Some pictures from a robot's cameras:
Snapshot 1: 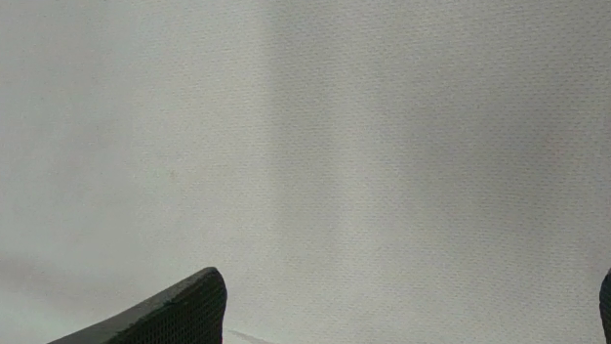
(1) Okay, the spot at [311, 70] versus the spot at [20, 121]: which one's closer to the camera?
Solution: The spot at [311, 70] is closer.
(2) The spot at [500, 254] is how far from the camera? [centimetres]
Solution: It's roughly 18.8 centimetres from the lens.
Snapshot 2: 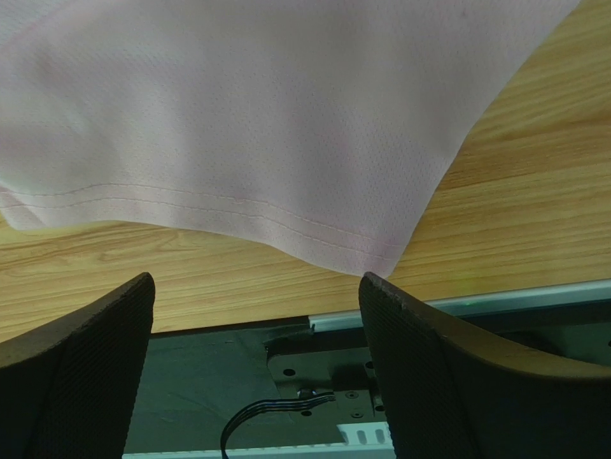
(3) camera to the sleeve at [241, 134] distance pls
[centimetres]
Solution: Roughly 13.7 centimetres.
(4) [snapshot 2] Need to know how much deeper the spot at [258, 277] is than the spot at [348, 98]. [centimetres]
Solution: The spot at [258, 277] sits 4.9 centimetres further back.
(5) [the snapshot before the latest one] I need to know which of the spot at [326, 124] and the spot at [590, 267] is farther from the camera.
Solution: The spot at [326, 124] is the more distant one.
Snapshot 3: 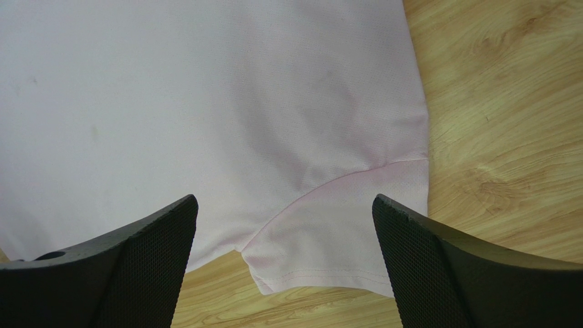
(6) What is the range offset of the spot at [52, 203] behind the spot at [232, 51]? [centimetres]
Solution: 12.7 centimetres behind.
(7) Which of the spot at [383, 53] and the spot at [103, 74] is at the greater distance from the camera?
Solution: The farther one is the spot at [103, 74].
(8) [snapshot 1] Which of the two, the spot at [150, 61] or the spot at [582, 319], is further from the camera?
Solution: It's the spot at [150, 61].
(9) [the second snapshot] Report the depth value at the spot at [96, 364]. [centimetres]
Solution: That's 9.1 centimetres.
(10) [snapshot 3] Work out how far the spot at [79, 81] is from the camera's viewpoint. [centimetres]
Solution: 28.2 centimetres from the camera.
